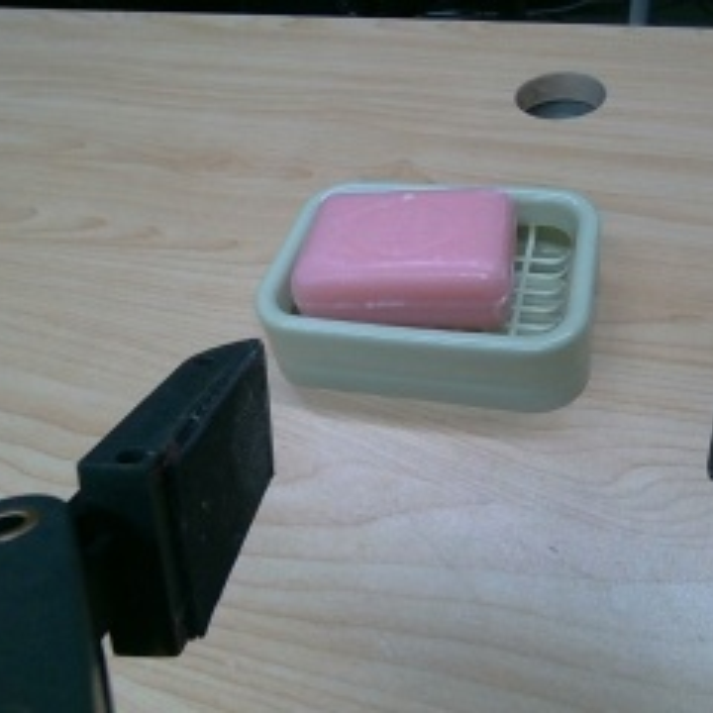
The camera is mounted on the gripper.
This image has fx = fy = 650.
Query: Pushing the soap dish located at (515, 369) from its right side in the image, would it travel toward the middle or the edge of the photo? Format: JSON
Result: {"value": "the middle"}
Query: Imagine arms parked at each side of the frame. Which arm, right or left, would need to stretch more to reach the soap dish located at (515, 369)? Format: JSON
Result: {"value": "left"}
